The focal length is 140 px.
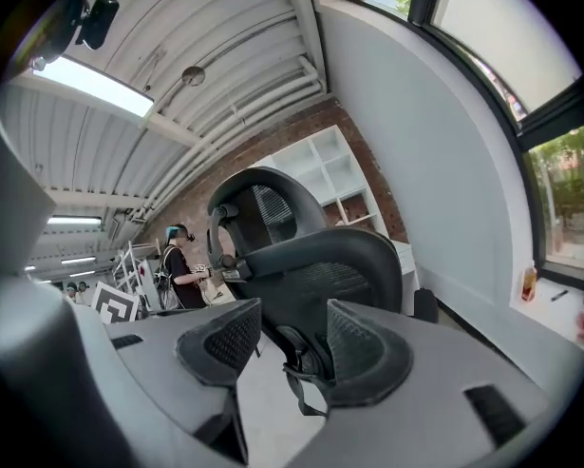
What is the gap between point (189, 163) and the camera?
1730mm

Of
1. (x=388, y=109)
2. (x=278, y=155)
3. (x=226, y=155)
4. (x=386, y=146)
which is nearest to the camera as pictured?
(x=388, y=109)

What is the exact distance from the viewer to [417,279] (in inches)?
29.26

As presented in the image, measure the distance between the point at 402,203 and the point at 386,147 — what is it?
547 millimetres

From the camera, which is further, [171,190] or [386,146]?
[171,190]

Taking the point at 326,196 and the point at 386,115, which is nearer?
the point at 386,115

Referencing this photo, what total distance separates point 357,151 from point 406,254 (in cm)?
122.8

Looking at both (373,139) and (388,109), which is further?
(373,139)

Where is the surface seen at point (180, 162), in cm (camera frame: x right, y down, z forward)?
(-154.2, -98.2, 156.3)

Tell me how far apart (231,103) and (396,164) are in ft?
6.327

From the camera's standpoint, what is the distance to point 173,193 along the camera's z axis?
2.021 meters

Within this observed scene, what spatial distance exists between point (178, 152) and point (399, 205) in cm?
314.3

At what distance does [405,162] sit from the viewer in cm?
86.6

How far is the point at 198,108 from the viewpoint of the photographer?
123.9cm

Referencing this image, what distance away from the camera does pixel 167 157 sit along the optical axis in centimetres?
171.0

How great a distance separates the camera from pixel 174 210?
87.29 inches

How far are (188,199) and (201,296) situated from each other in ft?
5.643

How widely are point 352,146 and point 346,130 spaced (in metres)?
0.220

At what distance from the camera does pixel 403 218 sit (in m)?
1.283

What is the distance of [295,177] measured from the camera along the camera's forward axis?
129.2 centimetres

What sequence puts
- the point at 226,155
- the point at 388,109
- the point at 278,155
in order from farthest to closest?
the point at 226,155 → the point at 278,155 → the point at 388,109

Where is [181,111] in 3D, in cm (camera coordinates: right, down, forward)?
(-136.4, -149.4, 116.1)

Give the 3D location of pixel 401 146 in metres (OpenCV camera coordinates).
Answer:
(0.831, -0.659, 0.826)
